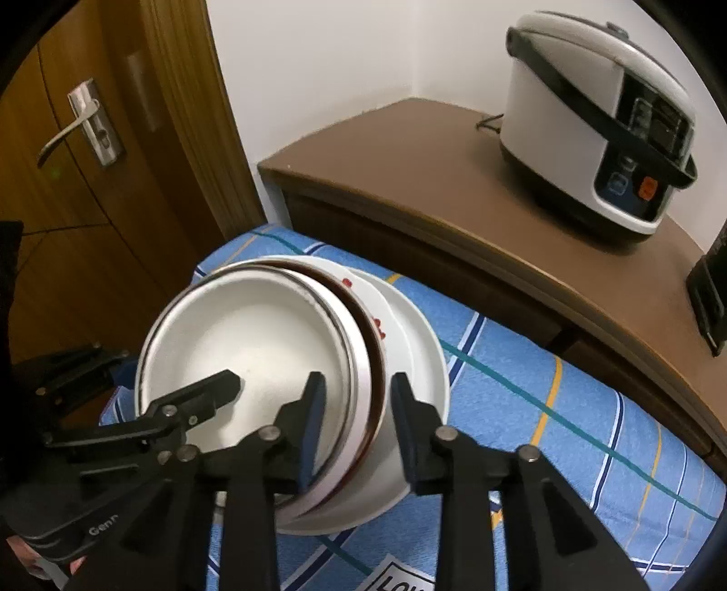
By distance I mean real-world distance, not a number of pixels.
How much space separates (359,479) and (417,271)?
19.0 centimetres

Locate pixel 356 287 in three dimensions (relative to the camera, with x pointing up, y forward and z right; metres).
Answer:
(0.016, 0.186, 0.001)

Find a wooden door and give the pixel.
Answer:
(91, 204)

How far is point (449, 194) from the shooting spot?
225mm

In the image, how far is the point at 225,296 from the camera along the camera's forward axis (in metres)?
0.13

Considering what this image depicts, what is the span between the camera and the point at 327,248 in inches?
10.25

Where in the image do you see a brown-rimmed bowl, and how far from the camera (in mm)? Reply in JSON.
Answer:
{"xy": [376, 363], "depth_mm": 108}

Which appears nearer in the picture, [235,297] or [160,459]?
[160,459]

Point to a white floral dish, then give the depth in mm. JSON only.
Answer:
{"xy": [422, 354], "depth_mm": 189}

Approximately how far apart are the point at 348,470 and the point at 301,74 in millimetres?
391

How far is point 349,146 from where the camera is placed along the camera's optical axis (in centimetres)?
29.4

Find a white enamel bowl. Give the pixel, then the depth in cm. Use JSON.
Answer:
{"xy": [255, 328], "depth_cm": 14.4}

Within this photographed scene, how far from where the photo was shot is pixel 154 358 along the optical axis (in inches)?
4.40

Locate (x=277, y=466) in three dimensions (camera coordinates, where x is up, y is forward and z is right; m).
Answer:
(-0.043, 0.066, -0.021)

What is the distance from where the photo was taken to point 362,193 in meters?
0.23

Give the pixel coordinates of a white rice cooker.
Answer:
[590, 113]

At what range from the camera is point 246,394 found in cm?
14.2

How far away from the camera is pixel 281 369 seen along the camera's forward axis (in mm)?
144

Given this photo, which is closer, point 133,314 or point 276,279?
point 276,279

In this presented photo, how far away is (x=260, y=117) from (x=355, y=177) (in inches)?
5.59

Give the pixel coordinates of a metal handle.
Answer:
[61,135]

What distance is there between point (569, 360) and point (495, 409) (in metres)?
0.11

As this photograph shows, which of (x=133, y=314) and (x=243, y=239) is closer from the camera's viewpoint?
(x=243, y=239)
